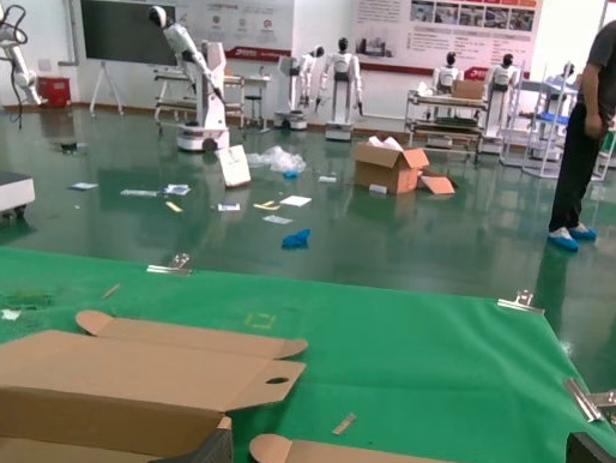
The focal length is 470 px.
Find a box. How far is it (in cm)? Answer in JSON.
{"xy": [391, 169], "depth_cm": 429.2}
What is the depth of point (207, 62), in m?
4.899
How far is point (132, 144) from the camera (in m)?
5.187
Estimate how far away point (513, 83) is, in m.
5.750
